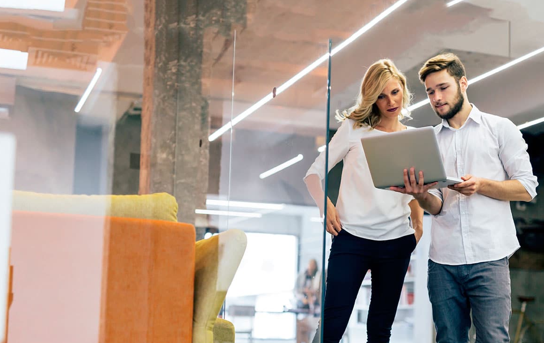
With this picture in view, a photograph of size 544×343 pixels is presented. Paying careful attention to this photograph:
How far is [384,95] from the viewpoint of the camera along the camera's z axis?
213 centimetres

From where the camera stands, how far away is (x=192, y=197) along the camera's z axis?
10.6 feet

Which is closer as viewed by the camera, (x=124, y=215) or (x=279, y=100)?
(x=124, y=215)

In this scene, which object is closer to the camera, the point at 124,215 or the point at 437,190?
the point at 124,215

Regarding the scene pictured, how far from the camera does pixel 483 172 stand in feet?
6.43

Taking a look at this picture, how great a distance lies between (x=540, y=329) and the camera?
577 cm

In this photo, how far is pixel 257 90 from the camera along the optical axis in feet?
7.91

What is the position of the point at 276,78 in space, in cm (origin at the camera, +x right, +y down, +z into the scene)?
(2, -41, 247)

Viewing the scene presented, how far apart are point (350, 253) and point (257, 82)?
869 millimetres

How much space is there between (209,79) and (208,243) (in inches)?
69.2

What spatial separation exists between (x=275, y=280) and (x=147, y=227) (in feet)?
2.09

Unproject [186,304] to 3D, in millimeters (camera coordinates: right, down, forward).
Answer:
(-234, 365, 1549)

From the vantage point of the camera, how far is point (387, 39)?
192 inches

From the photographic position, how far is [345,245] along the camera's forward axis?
6.63 ft

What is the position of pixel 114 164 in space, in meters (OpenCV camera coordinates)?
(-0.70, -0.03, 2.52)

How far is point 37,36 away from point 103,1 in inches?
39.6

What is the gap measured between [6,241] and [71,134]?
95cm

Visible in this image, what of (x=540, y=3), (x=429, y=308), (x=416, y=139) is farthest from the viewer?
(x=429, y=308)

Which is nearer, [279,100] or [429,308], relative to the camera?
[279,100]

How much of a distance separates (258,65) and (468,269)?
1.36 metres

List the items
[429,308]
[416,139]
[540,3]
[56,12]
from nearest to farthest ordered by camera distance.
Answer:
[416,139] → [56,12] → [540,3] → [429,308]

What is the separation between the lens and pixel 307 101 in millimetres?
2392

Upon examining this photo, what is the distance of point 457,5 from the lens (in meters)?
4.67
